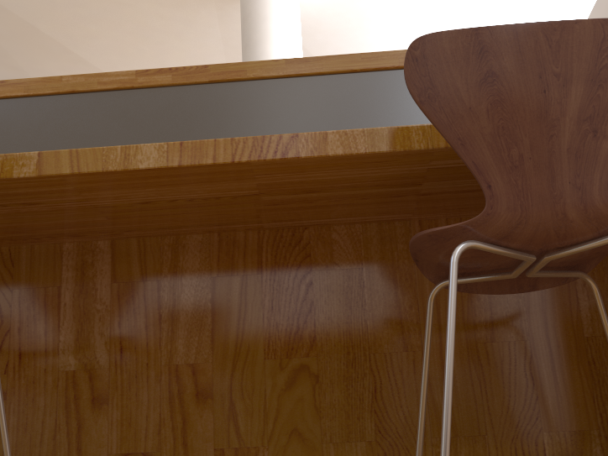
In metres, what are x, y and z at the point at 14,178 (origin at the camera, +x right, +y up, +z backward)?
(-0.52, 0.09, -1.33)

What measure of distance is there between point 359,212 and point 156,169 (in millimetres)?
507

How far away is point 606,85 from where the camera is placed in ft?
3.73

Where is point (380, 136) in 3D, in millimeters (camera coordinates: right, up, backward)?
(135, 162, -1314)

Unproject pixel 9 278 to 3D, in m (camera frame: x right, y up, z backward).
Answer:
(-0.69, -0.12, -1.74)

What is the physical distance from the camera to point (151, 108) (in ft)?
6.22

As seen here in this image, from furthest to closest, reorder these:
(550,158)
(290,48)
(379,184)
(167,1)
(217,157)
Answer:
(167,1) → (290,48) → (379,184) → (217,157) → (550,158)

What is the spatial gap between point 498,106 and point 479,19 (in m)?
4.87

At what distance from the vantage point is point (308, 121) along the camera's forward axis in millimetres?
1866

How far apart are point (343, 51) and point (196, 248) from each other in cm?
483

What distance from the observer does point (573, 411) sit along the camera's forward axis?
1608 millimetres

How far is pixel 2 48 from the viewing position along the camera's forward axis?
6.77 m

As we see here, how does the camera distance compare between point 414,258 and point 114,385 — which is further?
point 114,385

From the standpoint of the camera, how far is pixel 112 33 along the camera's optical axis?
6.27 meters

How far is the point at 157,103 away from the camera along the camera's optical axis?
190 cm

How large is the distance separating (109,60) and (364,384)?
19.0 ft

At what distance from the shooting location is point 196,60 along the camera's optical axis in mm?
6651

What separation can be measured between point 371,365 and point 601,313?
508mm

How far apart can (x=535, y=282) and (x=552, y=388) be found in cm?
35

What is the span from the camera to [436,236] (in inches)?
46.0

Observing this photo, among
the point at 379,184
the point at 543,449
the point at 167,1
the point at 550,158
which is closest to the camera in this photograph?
the point at 550,158

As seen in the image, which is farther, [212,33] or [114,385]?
[212,33]
